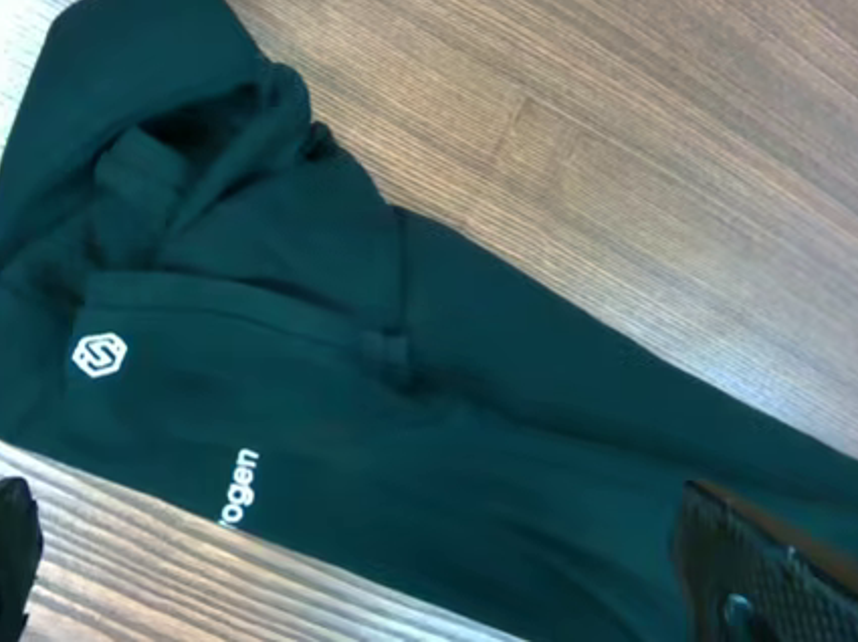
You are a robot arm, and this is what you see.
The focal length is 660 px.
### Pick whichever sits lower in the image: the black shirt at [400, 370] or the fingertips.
In the image, the fingertips appear lower than the black shirt at [400, 370].

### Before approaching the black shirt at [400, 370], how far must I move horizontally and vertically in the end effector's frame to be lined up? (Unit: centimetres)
The gripper should go 2.0 cm to the right and 11.0 cm down.

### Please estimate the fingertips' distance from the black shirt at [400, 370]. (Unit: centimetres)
It's 22.9 cm.

